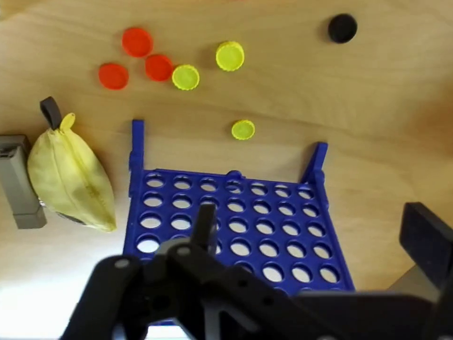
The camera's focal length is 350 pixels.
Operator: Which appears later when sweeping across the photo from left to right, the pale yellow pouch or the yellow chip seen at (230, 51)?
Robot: the yellow chip
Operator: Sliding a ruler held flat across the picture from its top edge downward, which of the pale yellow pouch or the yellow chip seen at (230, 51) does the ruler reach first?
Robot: the yellow chip
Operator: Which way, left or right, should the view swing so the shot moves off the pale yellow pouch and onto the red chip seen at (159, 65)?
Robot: right
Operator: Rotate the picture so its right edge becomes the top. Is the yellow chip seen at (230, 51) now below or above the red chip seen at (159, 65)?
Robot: above
